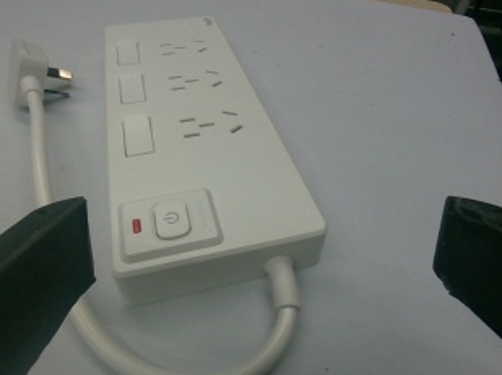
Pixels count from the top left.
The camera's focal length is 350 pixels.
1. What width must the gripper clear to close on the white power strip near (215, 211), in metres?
Just about 0.082 m.
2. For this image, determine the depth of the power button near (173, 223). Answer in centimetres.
13.9 cm.
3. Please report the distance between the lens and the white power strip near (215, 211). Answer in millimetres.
It's about 146 mm away.
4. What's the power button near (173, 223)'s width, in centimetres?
About 1.3 cm.
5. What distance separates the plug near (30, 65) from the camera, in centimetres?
Estimated at 21.3 cm.
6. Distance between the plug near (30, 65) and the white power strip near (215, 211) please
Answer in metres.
Approximately 0.158 m.
